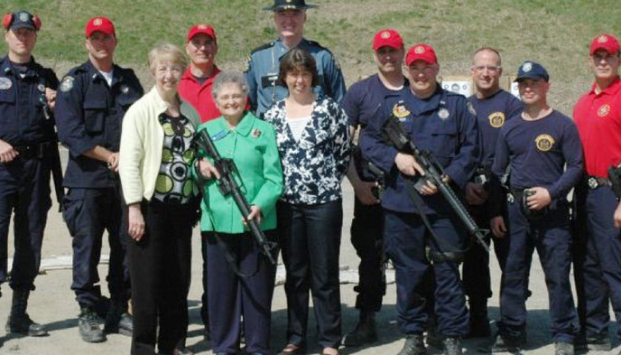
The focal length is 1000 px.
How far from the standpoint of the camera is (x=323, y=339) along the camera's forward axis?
6.56 meters

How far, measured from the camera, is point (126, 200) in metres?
6.21

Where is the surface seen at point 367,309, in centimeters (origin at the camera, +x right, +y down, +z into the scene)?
(40, 92, 701)

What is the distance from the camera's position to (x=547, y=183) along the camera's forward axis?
251 inches

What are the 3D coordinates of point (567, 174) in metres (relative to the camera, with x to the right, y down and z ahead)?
(1.62, -0.02, 6.29)

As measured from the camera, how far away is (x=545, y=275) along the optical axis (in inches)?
258

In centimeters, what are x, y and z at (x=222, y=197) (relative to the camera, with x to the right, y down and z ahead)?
(-55, 13, 629)

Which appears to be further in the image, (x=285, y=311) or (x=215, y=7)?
(x=215, y=7)

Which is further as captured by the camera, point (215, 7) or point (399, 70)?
point (215, 7)

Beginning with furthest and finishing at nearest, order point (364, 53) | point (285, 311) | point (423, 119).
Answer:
point (364, 53)
point (285, 311)
point (423, 119)

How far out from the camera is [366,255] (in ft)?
23.3

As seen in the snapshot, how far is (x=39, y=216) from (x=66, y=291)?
63.1 inches

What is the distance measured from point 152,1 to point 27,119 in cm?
3223

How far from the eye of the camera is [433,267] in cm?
646

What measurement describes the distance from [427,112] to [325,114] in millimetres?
648

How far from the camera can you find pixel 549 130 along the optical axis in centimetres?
638

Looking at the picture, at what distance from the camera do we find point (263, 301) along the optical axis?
646 centimetres

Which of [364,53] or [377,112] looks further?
[364,53]

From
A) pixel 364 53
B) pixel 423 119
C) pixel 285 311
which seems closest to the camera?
pixel 423 119

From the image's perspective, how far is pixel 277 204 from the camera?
257 inches

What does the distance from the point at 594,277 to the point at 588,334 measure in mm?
397

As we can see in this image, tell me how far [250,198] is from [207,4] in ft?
107

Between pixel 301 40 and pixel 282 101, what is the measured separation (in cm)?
79
